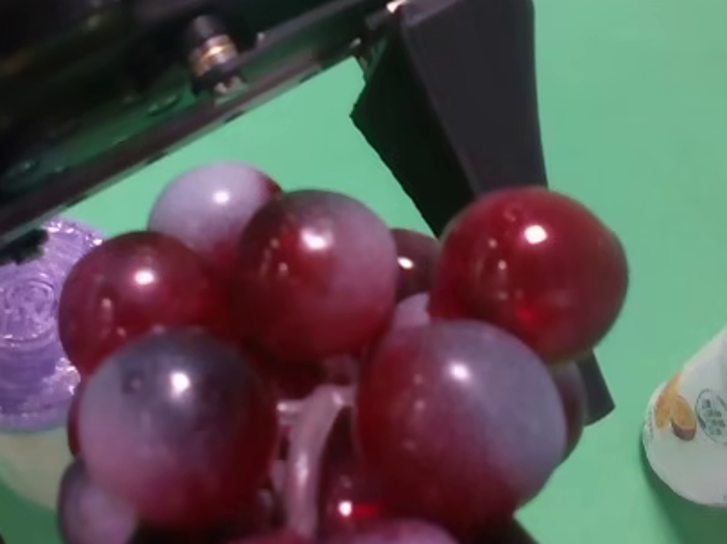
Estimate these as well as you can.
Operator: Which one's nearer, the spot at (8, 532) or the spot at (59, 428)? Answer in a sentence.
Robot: The closer one is the spot at (59, 428).
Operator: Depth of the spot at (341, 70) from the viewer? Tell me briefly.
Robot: About 446 millimetres.
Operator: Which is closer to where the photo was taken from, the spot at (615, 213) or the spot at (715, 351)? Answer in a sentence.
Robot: The closer one is the spot at (715, 351).
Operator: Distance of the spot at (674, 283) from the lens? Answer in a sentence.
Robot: It's about 424 millimetres away.
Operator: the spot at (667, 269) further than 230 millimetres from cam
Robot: Yep.
